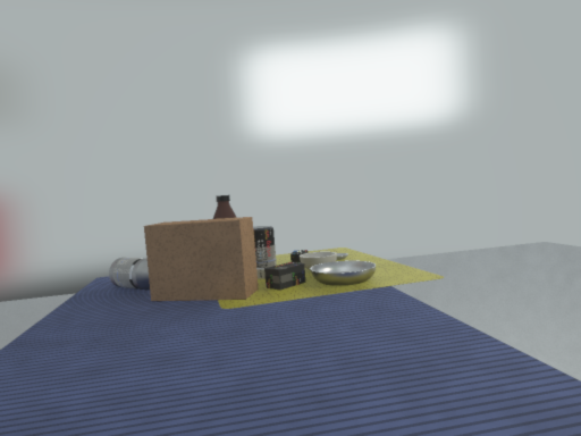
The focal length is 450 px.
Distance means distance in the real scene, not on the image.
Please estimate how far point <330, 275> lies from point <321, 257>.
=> approx. 148 millimetres
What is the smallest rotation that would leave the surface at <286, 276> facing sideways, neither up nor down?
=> approx. 0°
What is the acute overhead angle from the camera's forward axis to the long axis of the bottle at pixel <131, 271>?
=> approx. 55°
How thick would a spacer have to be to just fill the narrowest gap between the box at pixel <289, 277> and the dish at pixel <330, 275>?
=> approx. 12 millimetres
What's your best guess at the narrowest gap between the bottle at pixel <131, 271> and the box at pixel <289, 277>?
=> approx. 221 millimetres
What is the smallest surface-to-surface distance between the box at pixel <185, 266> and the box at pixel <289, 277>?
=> approx. 17 millimetres
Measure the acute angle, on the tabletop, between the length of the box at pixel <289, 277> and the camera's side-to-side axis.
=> approx. 45°
